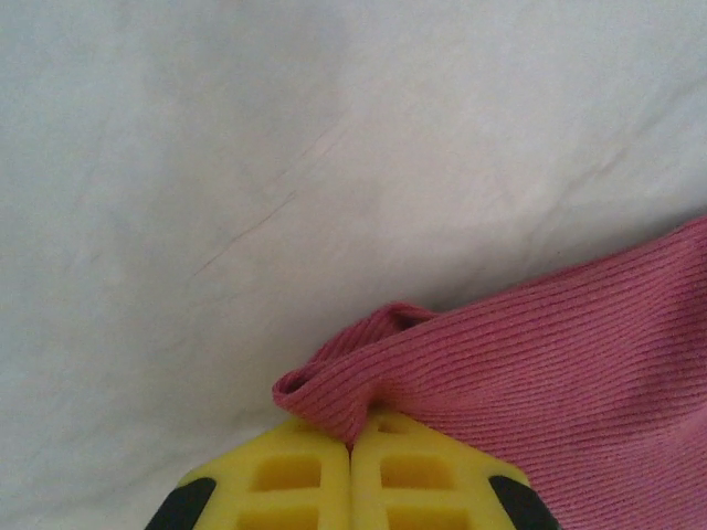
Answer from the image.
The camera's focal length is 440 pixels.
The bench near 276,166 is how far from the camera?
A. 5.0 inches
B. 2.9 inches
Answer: B
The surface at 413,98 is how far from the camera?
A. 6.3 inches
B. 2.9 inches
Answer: B
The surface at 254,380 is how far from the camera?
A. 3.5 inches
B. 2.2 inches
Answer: A
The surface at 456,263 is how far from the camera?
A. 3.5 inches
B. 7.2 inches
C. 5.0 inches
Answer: A
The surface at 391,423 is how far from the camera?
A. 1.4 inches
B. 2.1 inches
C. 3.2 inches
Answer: C
